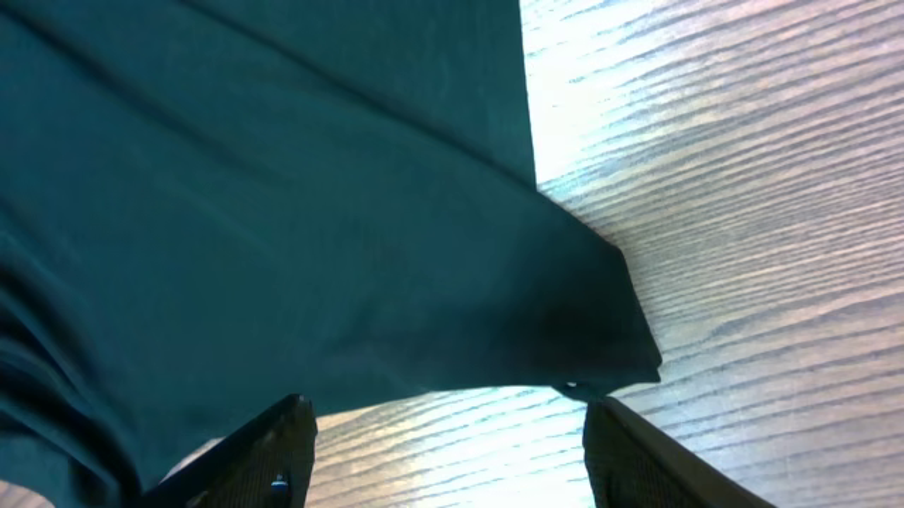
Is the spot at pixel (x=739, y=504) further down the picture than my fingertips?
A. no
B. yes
B
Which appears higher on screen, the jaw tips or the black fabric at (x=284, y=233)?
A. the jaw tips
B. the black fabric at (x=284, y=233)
B
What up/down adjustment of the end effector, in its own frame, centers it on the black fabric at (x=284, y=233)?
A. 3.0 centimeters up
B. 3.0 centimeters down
B
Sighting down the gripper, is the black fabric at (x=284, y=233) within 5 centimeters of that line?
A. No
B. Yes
A
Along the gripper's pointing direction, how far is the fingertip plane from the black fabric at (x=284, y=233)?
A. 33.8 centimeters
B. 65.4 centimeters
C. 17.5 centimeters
C
